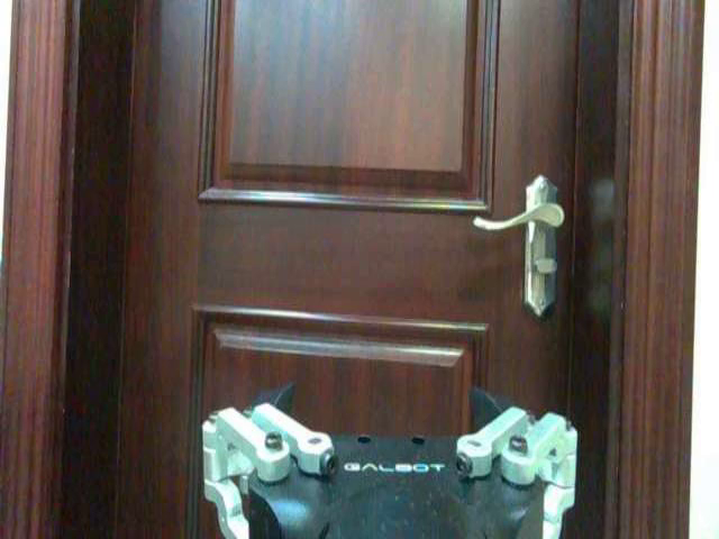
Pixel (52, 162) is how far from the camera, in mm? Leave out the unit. 479
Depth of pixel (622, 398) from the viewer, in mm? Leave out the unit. 421
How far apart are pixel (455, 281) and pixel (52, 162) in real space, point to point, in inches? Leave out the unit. 22.4
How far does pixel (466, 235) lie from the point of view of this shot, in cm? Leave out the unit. 54.4
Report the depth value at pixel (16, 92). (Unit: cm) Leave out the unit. 48.2
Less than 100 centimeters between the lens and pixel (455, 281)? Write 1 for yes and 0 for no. 1
